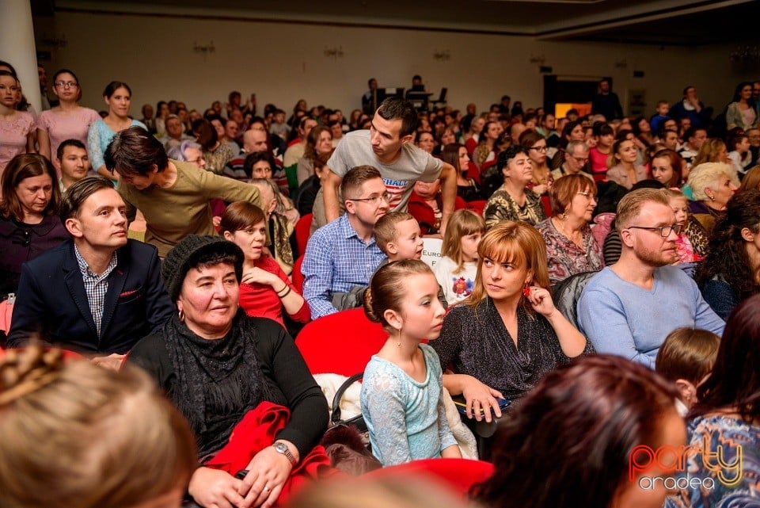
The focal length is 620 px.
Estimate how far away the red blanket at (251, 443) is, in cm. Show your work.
Opposite edges: (210, 468), (280, 405)
Physical size ≈ 26.1 cm
Size in pixels = √((280 − 210)² + (468 − 405)²) = 94 px
Depth = focal length × physical size / size in pixels = 620 × 26.1 / 94 = 172.1 cm
